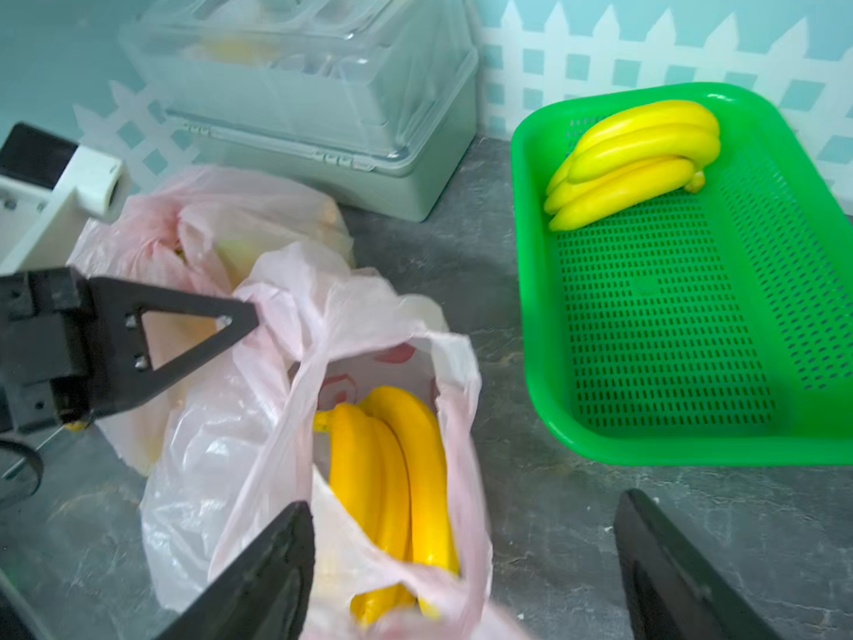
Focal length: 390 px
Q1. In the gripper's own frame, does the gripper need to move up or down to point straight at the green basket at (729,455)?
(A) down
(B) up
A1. A

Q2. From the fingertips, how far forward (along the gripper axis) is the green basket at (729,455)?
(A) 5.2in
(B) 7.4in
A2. A

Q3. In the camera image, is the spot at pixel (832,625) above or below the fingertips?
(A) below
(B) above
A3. A

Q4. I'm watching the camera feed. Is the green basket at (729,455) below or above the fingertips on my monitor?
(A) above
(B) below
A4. A

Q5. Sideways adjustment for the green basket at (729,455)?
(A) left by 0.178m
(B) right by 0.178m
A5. B

